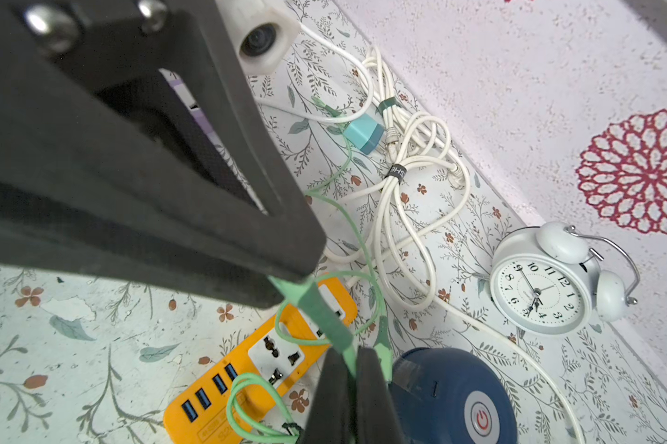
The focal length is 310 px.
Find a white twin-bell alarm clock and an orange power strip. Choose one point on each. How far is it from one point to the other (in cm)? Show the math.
White twin-bell alarm clock: pixel (550, 282), depth ≈ 35.6 cm
Orange power strip: pixel (197, 426), depth ≈ 20.8 cm
Gap in the image plane ≈ 33.1 cm
Depth gap = 35.6 - 20.8 = 14.8 cm
Total distance = √(gap in the image plane² + depth gap²) = √(33.1² + 14.8²) = 36.3 cm
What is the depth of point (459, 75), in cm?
54.5
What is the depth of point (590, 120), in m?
0.453
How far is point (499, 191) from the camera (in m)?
0.571
